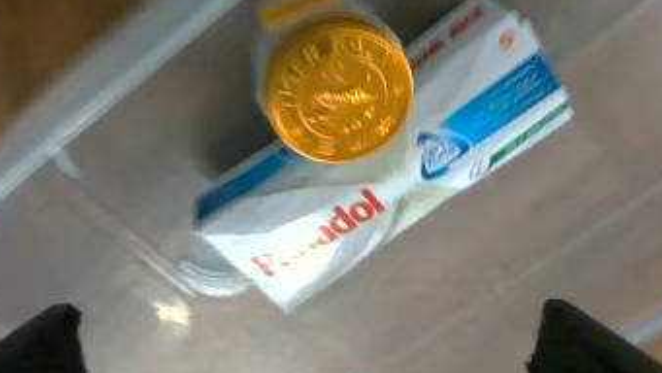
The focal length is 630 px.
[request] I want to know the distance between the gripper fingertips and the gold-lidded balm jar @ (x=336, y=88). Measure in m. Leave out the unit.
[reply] 0.080
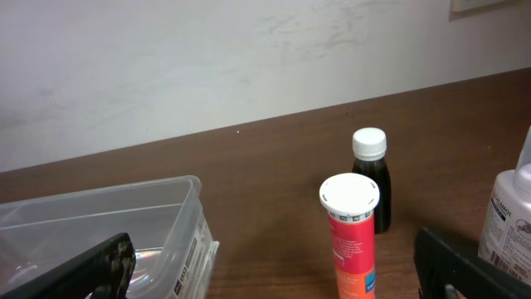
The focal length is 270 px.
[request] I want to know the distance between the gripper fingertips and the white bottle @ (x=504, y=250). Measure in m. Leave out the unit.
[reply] 0.209
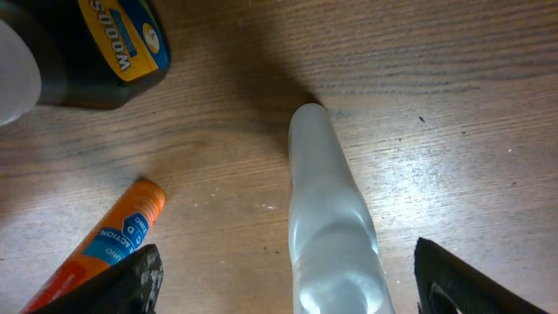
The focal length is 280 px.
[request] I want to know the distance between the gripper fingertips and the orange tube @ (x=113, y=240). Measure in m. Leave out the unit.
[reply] 0.109
